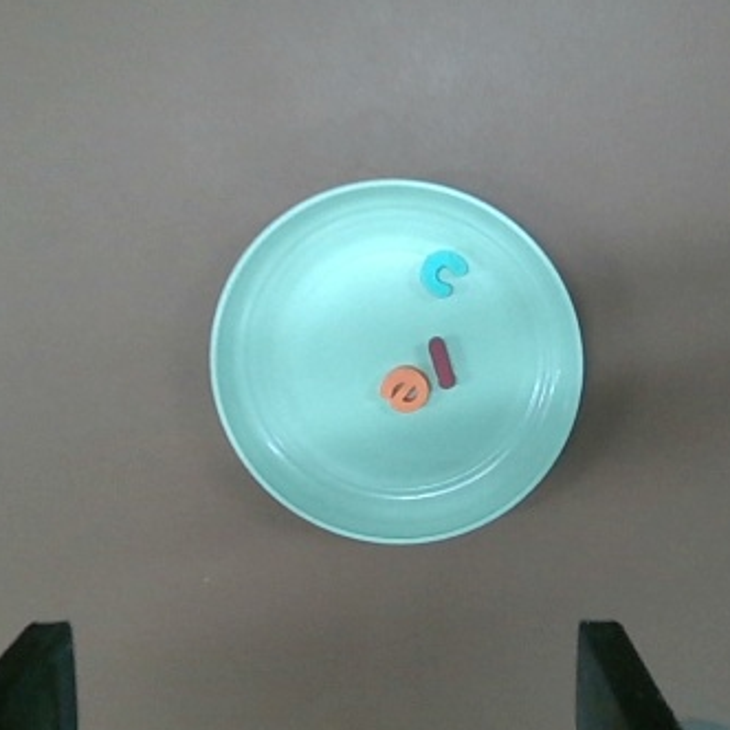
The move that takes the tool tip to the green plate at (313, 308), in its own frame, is 1.1 in left, 1.6 in up and 12.1 in forward.
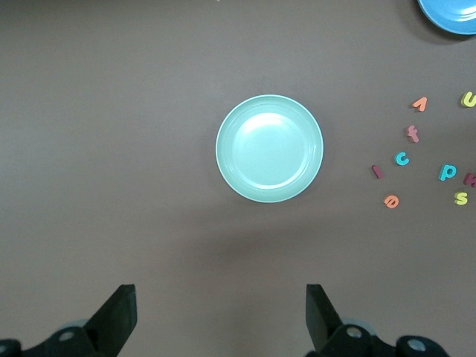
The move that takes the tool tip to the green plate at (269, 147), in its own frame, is 2.6 in right, 3.7 in up and 15.4 in forward.
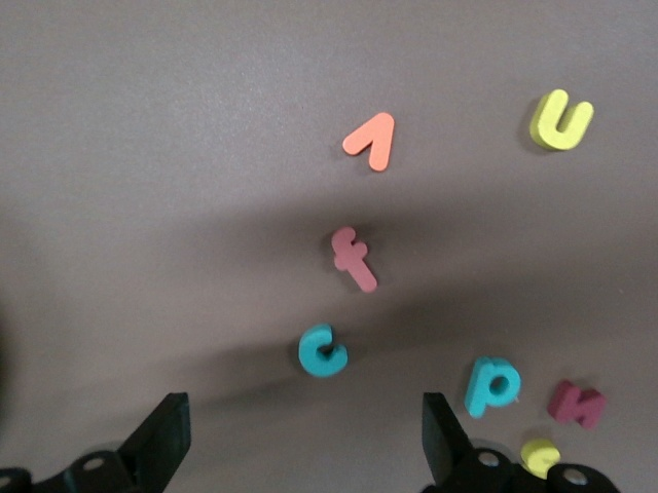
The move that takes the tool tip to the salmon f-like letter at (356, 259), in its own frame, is 0.9 in right, 2.2 in up and 1.1 in forward.
